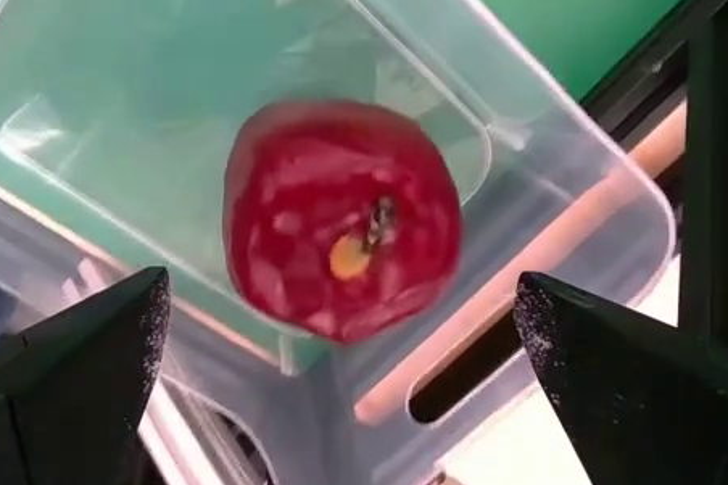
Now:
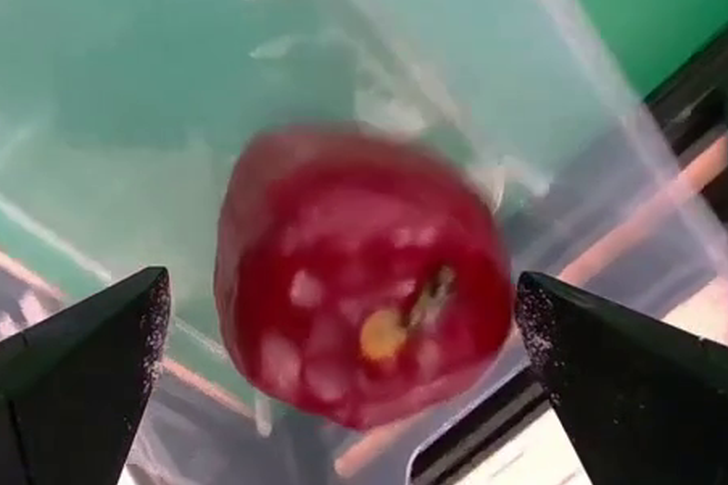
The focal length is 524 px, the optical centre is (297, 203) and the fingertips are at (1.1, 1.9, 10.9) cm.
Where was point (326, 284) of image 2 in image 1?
[302, 218]
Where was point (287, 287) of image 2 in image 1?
[271, 221]
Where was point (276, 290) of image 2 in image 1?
[262, 224]
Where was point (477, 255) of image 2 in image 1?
[422, 191]
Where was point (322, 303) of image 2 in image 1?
[299, 234]
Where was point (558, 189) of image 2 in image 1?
[540, 147]
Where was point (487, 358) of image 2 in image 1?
[442, 277]
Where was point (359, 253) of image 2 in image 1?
[326, 190]
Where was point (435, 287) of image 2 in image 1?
[378, 211]
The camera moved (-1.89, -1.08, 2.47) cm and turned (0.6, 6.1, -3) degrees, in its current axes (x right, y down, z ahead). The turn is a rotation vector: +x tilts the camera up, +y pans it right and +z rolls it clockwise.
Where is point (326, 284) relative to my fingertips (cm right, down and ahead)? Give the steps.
Match in image 1: (302, 218)
Lens distortion: small
Without the rotation = (302, 218) rotated by (-0.6, -6.1, 3) degrees = (245, 222)
Shift in x = 245 - 326 = -81 px
Pixels from centre = 245 - 297 = -52 px
Depth = (focal length × move right - pixels from centre × move ahead) / shift = (524 × (-1.89) - (-52) × 2.47) / (-81) = (-990.36 - (-128.44)) / (-81) = -861.92 / (-81) = 10.6 cm
Right of the camera = (x - centre x) × depth / focal length = (326 - 297) × 10.6 / 524 = 0.6 cm
Down from the camera = (y - centre y) × depth / focal length = (284 - 203) × 10.6 / 524 = 1.6 cm
From the fingertips = (right, down, depth) - fingertips = (0.6, 1.6, 10.6) - (1.1, 1.9, 10.9) = (-0.5, -0.3, -0.3) cm
Between the fingers? yes
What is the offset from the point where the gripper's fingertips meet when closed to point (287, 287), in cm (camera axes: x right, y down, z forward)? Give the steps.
Match in image 1: (271, 221)
Lens distortion: small
Without the rotation = (271, 221) rotated by (-0.6, -6.1, 3) degrees = (213, 224)
Shift in x = 213 - 287 = -74 px
Pixels from centre = 213 - 297 = -84 px
Depth = (focal length × move right - pixels from centre × move ahead) / shift = (524 × (-1.89) - (-84) × 2.47) / (-74) = (-990.36 - (-207.48)) / (-74) = -782.88 / (-74) = 10.6 cm
Right of the camera = (x - centre x) × depth / focal length = (287 - 297) × 10.6 / 524 = -0.2 cm
Down from the camera = (y - centre y) × depth / focal length = (287 - 203) × 10.6 / 524 = 1.7 cm
From the fingertips = (right, down, depth) - fingertips = (-0.2, 1.7, 10.6) - (1.1, 1.9, 10.9) = (-1.3, -0.2, -0.3) cm
Between the fingers? yes
